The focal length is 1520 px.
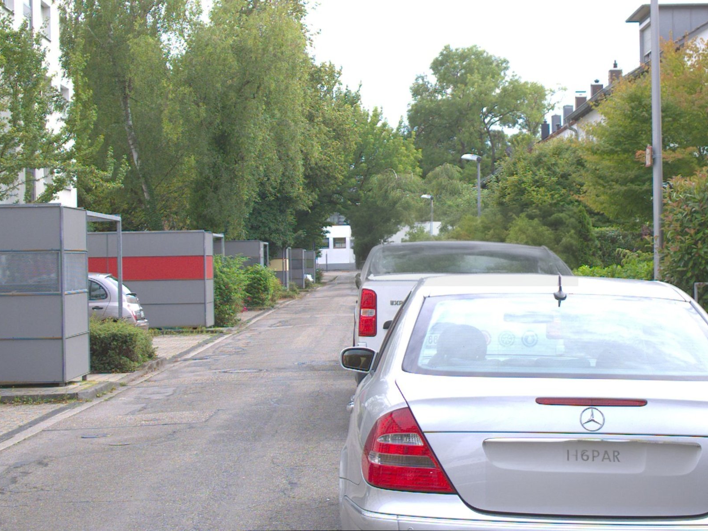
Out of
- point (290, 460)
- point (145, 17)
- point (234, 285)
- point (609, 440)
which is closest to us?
point (609, 440)

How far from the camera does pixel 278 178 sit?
5304 cm

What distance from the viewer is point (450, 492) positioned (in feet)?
17.3

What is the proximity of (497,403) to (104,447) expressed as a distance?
835 cm

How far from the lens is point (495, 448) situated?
5.21 meters

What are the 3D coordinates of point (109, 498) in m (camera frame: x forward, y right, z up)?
(10.01, -1.61, -1.53)

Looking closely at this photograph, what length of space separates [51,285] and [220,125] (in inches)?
1192

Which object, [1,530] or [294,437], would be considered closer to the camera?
[1,530]

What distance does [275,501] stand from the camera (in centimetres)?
972

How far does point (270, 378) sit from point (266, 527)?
11349 mm

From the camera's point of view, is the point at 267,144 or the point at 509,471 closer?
the point at 509,471

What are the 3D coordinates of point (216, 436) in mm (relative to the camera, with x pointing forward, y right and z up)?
(13537, -1224, -1515)

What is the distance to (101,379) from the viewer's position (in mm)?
20327

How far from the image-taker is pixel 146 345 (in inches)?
880

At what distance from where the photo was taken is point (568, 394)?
551 centimetres

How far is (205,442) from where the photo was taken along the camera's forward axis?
13098 millimetres

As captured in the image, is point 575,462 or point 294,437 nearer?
point 575,462

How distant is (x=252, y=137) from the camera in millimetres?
48811

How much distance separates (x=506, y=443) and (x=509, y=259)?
7.93 metres

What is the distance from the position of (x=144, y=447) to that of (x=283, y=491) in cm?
324

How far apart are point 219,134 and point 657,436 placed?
43976 mm

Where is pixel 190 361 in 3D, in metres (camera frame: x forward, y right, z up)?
(25.58, -2.77, -1.61)

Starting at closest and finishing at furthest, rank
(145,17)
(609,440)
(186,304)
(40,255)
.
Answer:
(609,440) → (40,255) → (186,304) → (145,17)
